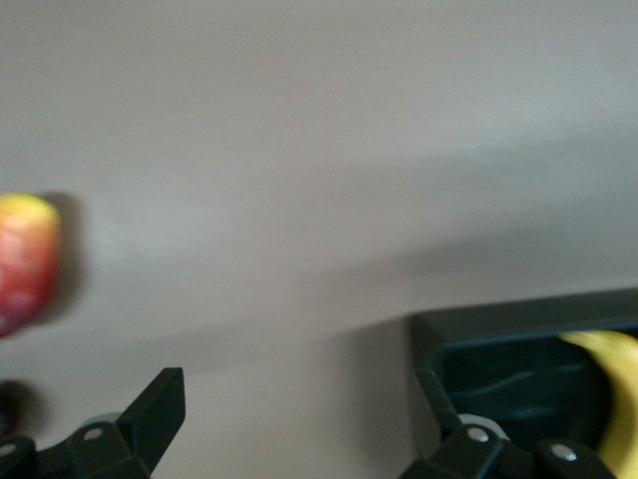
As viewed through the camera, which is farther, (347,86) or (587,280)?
(587,280)

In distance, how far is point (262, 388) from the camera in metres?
0.36

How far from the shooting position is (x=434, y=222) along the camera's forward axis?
1.151 ft

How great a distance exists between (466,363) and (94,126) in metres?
0.40

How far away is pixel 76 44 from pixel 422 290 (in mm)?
370

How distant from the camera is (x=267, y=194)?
34.3cm

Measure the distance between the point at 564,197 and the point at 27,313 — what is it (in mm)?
464

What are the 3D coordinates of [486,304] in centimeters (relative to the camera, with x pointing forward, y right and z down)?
(36.1, 15.4, 5.7)

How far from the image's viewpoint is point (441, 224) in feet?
1.15

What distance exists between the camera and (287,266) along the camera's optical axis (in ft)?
1.15

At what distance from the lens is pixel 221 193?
1.119 ft

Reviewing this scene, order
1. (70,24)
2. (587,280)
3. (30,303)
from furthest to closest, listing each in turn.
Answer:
1. (587,280)
2. (70,24)
3. (30,303)

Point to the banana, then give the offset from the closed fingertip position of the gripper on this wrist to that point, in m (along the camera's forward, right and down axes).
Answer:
(616, 400), offset (0.206, 0.294, 0.089)

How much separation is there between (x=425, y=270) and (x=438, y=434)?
248mm

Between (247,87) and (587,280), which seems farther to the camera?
(587,280)

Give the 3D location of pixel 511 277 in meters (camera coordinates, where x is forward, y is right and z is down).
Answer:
(0.359, 0.177, 0.032)

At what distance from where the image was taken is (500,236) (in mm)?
354

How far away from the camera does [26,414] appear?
13.73 inches
